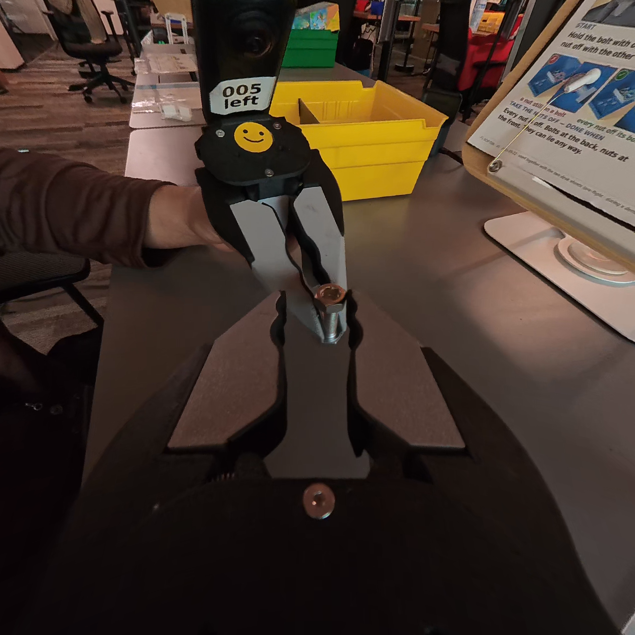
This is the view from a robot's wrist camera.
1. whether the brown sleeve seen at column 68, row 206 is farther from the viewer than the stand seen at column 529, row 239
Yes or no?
no
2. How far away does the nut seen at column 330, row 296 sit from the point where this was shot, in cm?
15.3 centimeters
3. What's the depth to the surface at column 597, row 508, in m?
0.169 meters
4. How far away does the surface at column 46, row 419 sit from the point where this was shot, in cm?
26.2 centimeters
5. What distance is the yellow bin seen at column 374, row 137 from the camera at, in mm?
327 millimeters
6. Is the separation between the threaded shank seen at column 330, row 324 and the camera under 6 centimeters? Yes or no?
no
